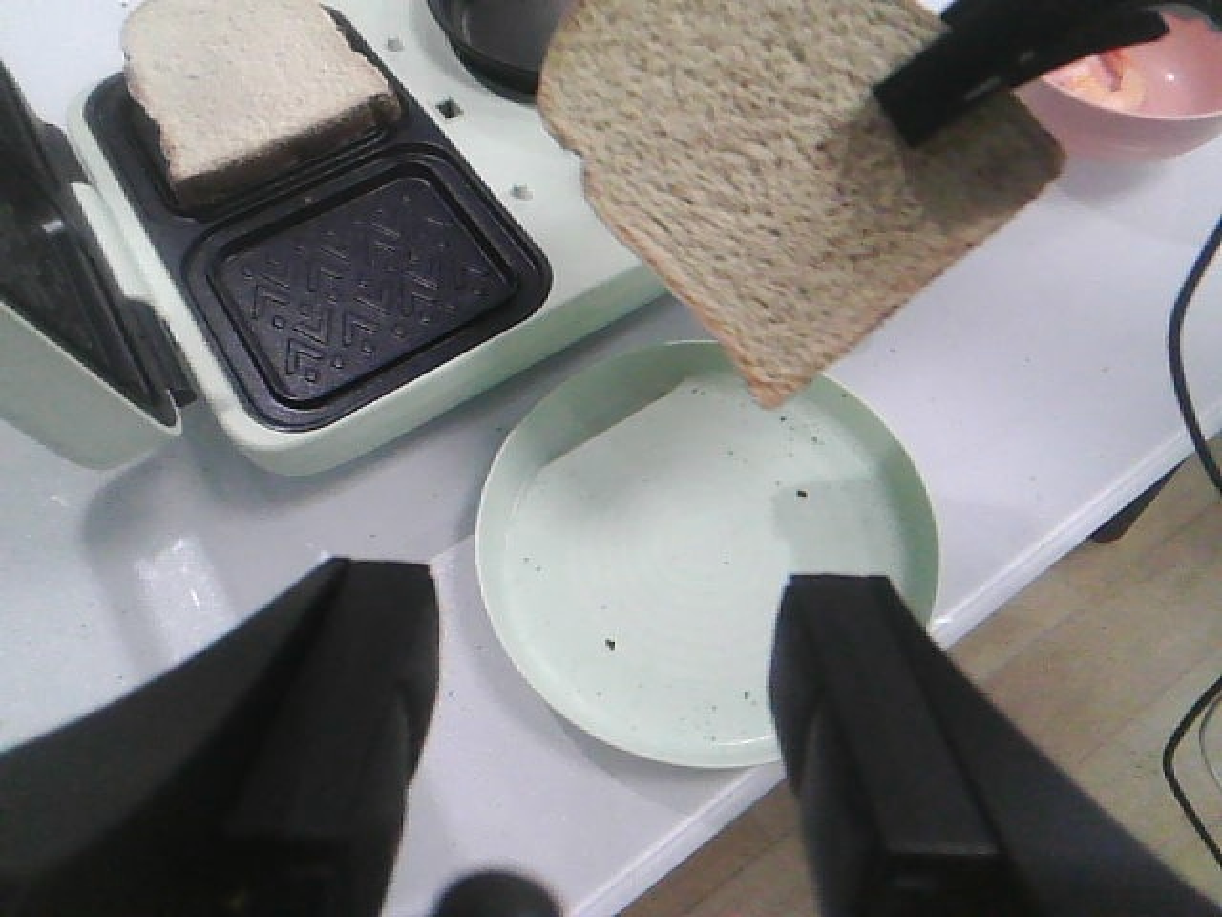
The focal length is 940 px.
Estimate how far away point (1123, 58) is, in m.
0.526
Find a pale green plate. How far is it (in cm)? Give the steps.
Pixel: (655, 505)
Endpoints: (536, 690), (855, 399)
Span in pixels = √((855 − 536)² + (690 − 399)²) = 432 px
Real span ≈ 18.5 cm
Depth = focal length × real span ÷ span in pixels = 940 × 18.5 ÷ 432 = 40.3 cm
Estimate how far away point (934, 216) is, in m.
0.262
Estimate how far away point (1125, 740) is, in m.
1.210
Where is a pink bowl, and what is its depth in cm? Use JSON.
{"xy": [1110, 134], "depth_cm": 46.2}
